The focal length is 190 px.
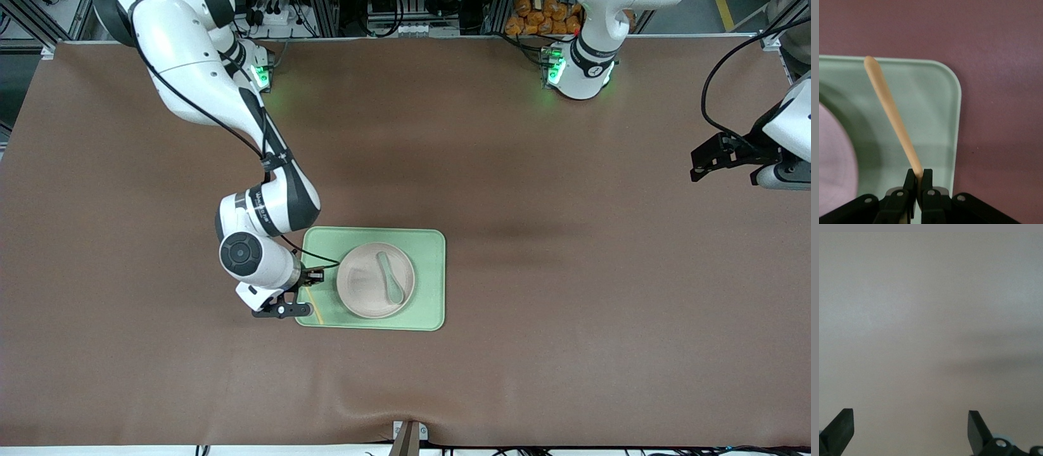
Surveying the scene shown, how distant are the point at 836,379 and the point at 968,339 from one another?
0.43 metres

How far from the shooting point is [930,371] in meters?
0.60

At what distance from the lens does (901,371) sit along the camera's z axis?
0.60 meters

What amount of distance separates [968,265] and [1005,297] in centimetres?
14.1

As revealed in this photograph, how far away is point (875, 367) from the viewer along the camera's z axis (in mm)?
596

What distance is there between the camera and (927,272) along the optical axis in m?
0.57

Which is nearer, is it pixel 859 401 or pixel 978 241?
pixel 978 241

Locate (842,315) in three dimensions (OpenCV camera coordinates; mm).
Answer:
(-268, -85, 579)

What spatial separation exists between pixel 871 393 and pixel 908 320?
257mm

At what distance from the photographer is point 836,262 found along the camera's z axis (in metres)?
0.56

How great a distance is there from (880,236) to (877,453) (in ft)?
2.22

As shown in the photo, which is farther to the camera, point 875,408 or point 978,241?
point 875,408

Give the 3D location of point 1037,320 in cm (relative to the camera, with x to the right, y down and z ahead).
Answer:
(31.2, -6.9, 58.0)

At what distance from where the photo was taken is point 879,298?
0.57 meters

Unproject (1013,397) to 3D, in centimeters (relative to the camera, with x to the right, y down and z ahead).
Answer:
(25.4, 16.5, 60.6)

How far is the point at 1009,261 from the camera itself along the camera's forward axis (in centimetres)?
56.3

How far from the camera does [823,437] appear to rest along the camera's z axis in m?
0.11

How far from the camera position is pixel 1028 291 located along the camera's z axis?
0.57 m

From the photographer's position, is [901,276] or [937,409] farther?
[937,409]

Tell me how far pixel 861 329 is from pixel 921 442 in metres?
0.41

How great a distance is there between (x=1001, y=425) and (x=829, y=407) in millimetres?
555
